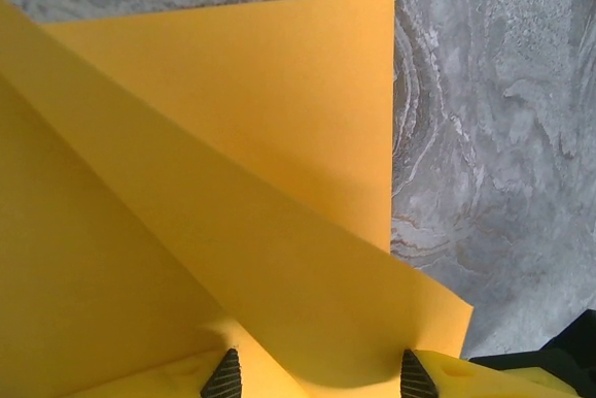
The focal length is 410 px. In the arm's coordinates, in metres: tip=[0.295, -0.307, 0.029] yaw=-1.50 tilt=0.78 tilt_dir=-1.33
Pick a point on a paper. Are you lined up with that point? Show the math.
Paper: at (240, 168)
Spot straight below the gripper: (311, 366)
Offset right in the image ≈ -0.016 m
Offset up in the image ≈ 0.049 m
Image right, in the arm's axes = (cos(yaw), sin(yaw)) = (cos(-1.50), sin(-1.50)) = (0.071, -0.997)
Image up, in the arm's axes = (-sin(yaw), cos(yaw)) = (0.997, 0.071)
Move = offset right * image right + offset up * image up = -0.016 * (0.071, -0.997) + 0.049 * (0.997, 0.071) = (0.048, 0.019) m
New position = tip + move = (0.295, -0.307) + (0.048, 0.019) = (0.343, -0.288) m
Length of the move = sqrt(0.048^2 + 0.019^2) = 0.052 m
Lined up (within 0.02 m)? 0.052 >= 0.02, so no
